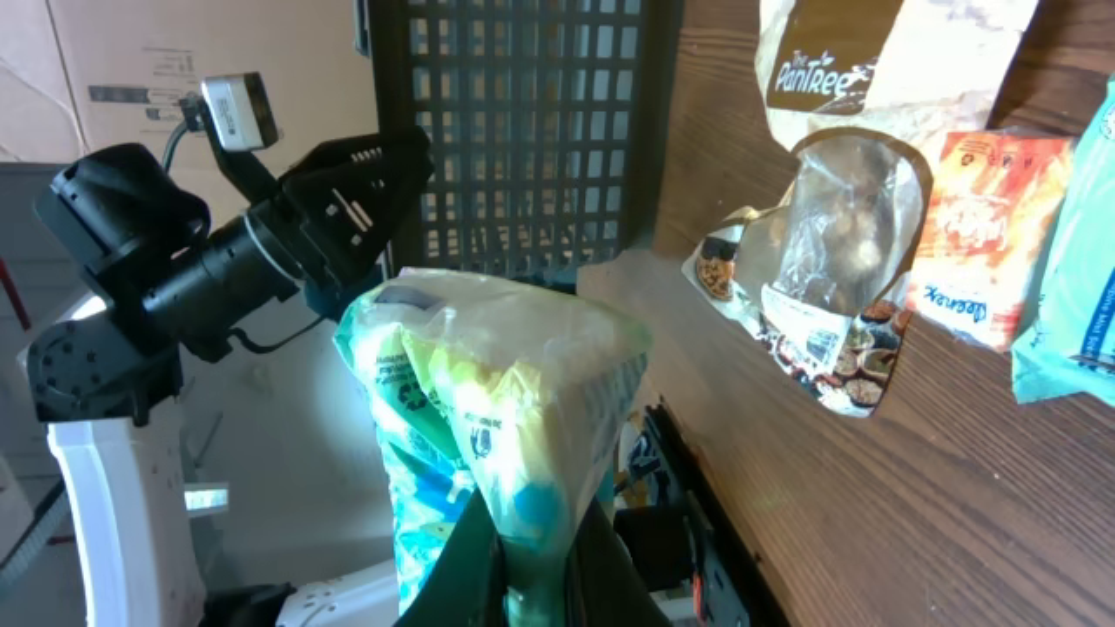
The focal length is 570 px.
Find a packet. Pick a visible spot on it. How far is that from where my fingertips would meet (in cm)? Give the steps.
Where the fingertips would meet: pixel (551, 518), depth ≈ 9.5 cm
Packet: pixel (1004, 171), depth ≈ 20.0 cm
Forward = object depth − fingertip depth = 20.0 − 9.5 = 10.5 cm
Right of the fingertips ≈ 16.2 cm
Down from the fingertips ≈ -8.5 cm
Straight-line distance = √(forward² + right² + down²) = √(10.5² + 16.2² + (-8.5)²) = 21.1 cm
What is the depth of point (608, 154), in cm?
54.7
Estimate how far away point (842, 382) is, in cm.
30.1
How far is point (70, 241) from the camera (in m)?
0.34
